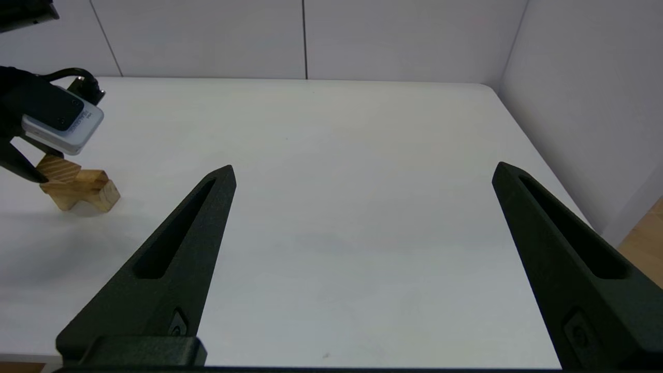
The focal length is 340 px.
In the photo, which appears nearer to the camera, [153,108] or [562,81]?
[562,81]

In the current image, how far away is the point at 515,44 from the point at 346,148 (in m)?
0.385

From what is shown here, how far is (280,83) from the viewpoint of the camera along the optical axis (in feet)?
2.204

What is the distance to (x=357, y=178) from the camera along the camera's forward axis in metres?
0.445

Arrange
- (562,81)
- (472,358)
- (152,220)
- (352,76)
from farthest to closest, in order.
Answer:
(352,76) > (562,81) > (152,220) > (472,358)

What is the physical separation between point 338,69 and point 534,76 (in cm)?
34.1

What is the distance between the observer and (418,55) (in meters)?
0.626

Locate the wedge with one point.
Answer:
(56, 168)

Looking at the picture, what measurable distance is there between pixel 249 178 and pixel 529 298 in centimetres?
34.6

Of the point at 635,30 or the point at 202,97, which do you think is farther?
the point at 202,97

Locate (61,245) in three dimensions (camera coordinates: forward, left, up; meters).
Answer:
(0.366, 0.299, -0.065)

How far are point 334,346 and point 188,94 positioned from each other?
558 mm

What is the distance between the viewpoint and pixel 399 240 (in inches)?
14.28

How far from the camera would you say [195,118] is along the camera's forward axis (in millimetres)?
574

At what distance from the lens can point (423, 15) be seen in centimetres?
58.1

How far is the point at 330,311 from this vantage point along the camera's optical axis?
301 millimetres

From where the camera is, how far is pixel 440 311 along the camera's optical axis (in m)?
0.299

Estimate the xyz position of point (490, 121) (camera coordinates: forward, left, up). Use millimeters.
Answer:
(557, -264, 109)
